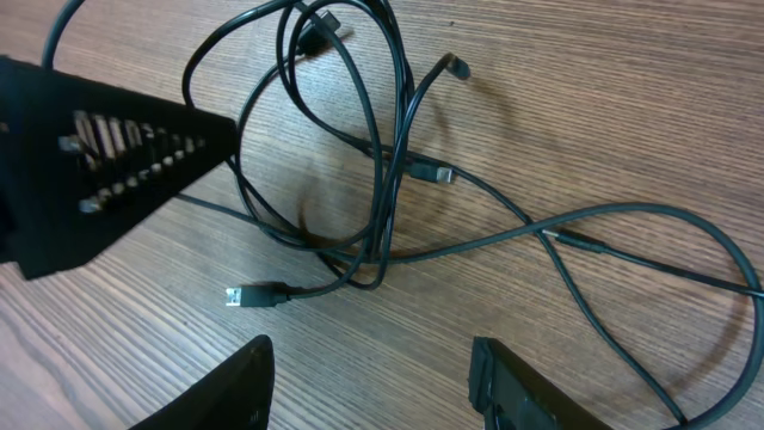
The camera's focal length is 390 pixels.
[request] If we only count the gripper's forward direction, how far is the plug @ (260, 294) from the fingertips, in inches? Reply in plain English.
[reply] The approach depth from the fingertips to the plug @ (260, 294) is about 5.2 inches.
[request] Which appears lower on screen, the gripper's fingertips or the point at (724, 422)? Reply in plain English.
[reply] In the photo, the point at (724, 422) appears lower than the gripper's fingertips.
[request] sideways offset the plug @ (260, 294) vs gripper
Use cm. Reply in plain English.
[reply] To line the gripper up with the plug @ (260, 294), it needs to move 7.6 centimeters to the left.
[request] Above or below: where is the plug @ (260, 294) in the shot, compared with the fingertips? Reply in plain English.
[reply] In the shot, the plug @ (260, 294) is above the fingertips.
